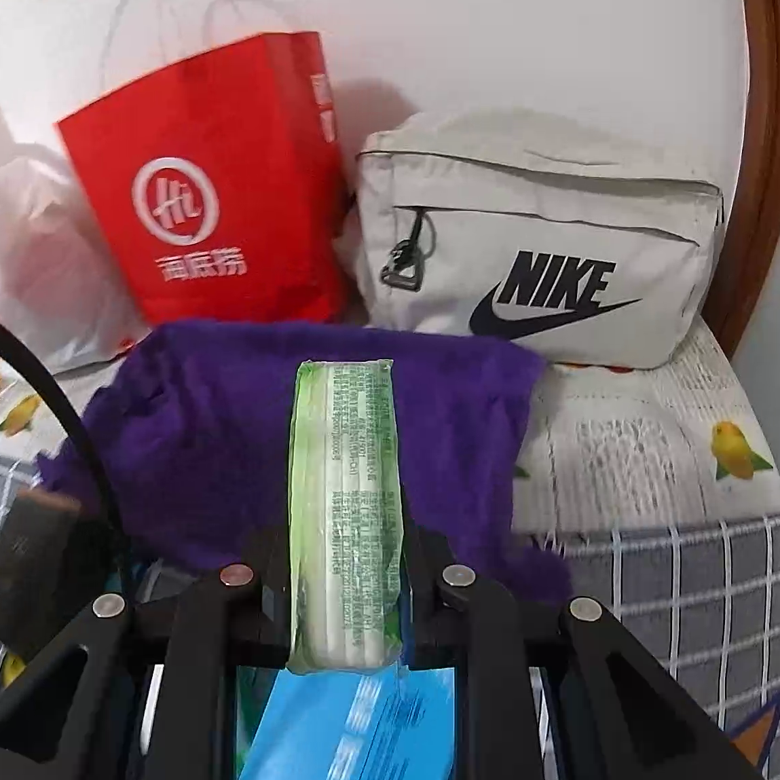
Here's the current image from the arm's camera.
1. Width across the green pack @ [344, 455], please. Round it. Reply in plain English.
The physical width of the green pack @ [344, 455] comes out to 1 in.
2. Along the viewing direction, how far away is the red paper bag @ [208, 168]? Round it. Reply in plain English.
The distance from the camera to the red paper bag @ [208, 168] comes out to 11 in.
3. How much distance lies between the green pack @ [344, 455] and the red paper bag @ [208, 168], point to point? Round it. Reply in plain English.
Between the green pack @ [344, 455] and the red paper bag @ [208, 168], the distance is 11 in.
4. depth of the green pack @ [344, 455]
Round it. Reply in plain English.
The depth of the green pack @ [344, 455] is 4 in.
